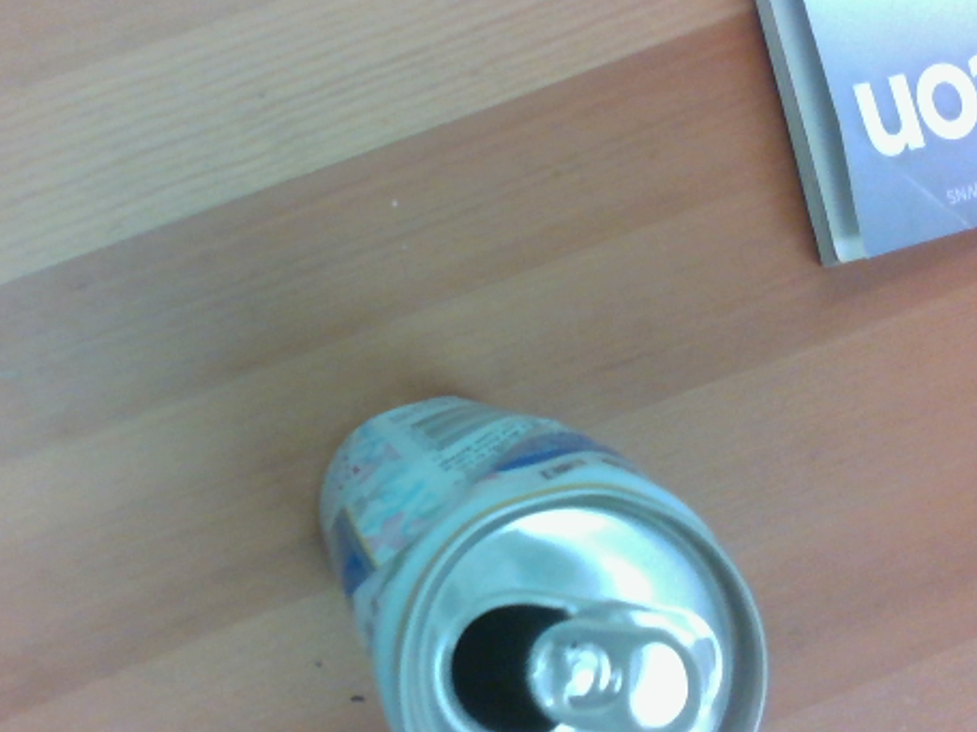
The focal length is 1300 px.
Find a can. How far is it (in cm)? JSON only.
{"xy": [560, 628], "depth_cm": 18.2}
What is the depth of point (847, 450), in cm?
34.2
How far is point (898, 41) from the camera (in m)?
0.326
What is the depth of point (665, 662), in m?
0.180
